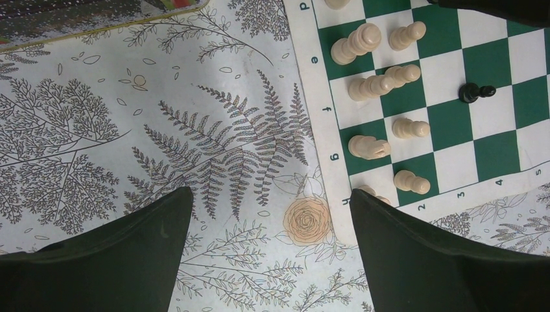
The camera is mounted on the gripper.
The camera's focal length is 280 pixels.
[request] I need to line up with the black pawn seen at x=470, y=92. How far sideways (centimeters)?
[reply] Around 15.3 centimeters right.
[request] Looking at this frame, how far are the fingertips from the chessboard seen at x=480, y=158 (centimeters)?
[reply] It measures 19.3 centimeters.
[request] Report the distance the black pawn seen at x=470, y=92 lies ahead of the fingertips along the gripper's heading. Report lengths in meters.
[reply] Approximately 0.096 meters.
